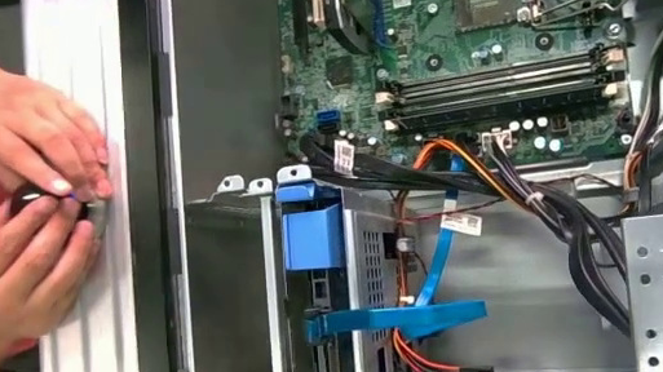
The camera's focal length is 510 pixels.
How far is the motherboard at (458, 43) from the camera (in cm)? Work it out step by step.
True span ≈ 24.9 cm
Opposite edges: (282, 43), (624, 43)
Span in the image = 624 - 282 = 342 px
Depth = focal length * true span / span in the image = 510 * 24.9 / 342 = 37.1 cm
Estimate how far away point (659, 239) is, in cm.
18.7
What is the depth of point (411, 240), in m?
0.310
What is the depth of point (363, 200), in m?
0.269
